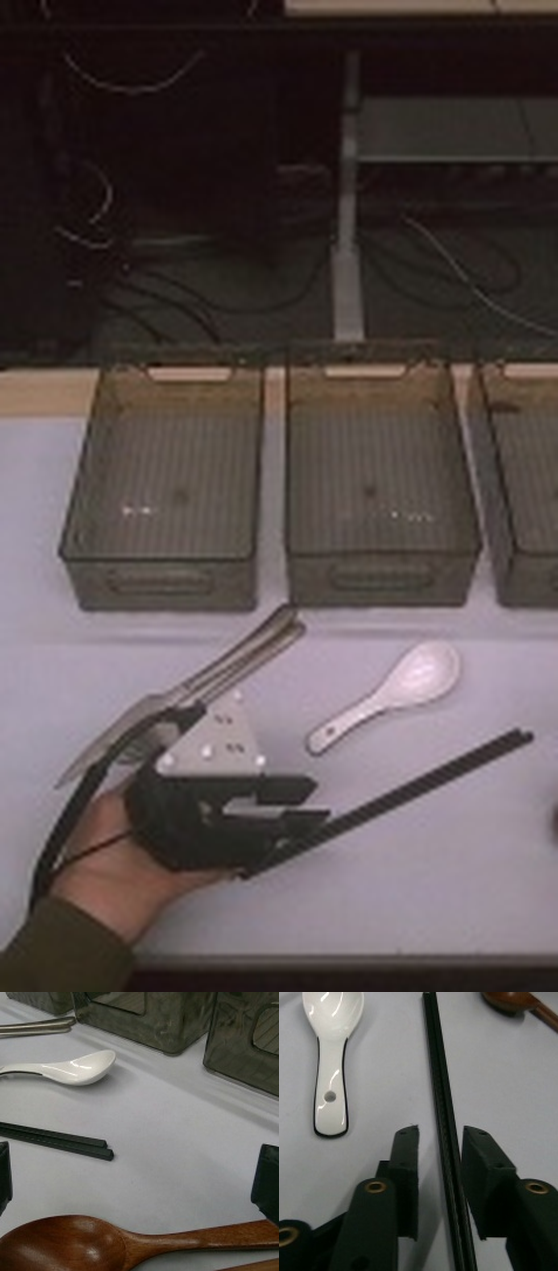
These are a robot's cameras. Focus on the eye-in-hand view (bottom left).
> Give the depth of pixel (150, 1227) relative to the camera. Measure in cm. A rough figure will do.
Close to 14 centimetres.
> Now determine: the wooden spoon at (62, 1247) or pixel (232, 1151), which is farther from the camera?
Pixel (232, 1151) is further away.
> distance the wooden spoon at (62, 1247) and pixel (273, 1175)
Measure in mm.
Close to 98 millimetres.
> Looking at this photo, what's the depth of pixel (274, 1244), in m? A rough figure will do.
Approximately 0.13 metres.
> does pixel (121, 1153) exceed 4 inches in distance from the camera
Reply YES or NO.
YES.
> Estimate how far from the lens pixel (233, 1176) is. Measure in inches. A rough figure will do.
Roughly 6 inches.
